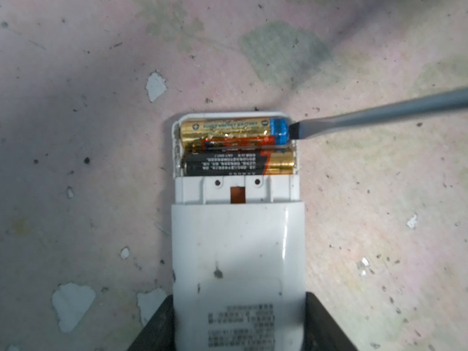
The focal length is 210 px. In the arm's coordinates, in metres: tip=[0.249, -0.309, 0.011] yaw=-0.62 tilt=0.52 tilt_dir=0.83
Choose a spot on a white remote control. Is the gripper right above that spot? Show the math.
White remote control: pixel (236, 251)
Where the gripper would land: (236, 303)
Gap right in the picture ≈ -0.002 m
Gap up in the picture ≈ 0.025 m
Picture right, in the arm's axes = (cos(yaw), sin(yaw)) = (cos(-0.62), sin(-0.62)) = (0.814, -0.581)
Picture up, in the arm's axes = (-sin(yaw), cos(yaw)) = (0.581, 0.814)
Move = gap right * picture right + gap up * picture up = -0.002 * (0.814, -0.581) + 0.025 * (0.581, 0.814) = (0.013, 0.022) m
Target = tip + move = (0.249, -0.309) + (0.013, 0.022) = (0.262, -0.287) m
Distance to move = sqrt(0.013^2 + 0.022^2) = 0.026 m
Lined up (within 0.02 m)? 0.026 >= 0.02, so no
